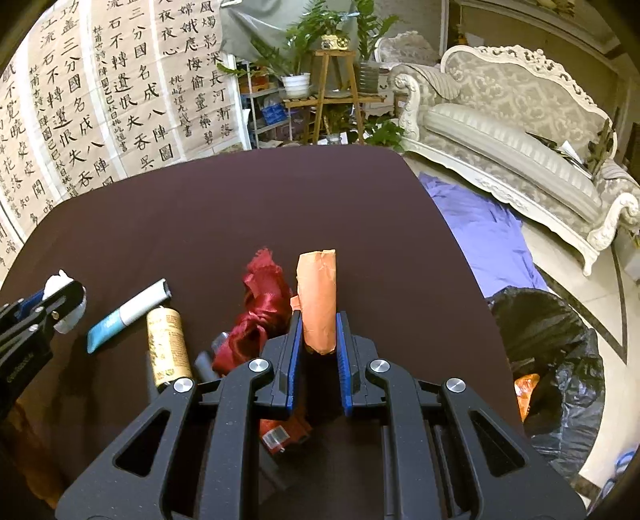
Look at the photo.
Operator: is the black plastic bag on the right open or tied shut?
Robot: open
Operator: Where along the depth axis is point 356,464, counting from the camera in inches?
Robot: 3.5
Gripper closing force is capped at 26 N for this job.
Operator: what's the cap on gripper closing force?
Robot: The gripper closing force is capped at 26 N.
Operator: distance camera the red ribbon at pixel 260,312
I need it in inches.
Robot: 4.4
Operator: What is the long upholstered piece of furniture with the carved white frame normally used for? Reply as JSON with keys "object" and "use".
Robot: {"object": "sofa", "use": "sitting or lounging"}
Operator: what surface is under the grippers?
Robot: a dark brown tabletop
